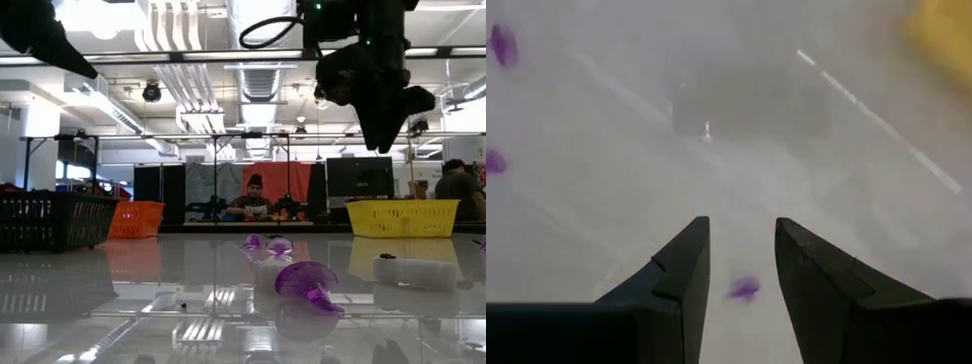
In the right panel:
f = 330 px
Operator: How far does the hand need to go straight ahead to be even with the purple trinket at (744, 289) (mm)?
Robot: 109 mm
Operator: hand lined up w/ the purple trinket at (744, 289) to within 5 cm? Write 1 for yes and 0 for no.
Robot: 0
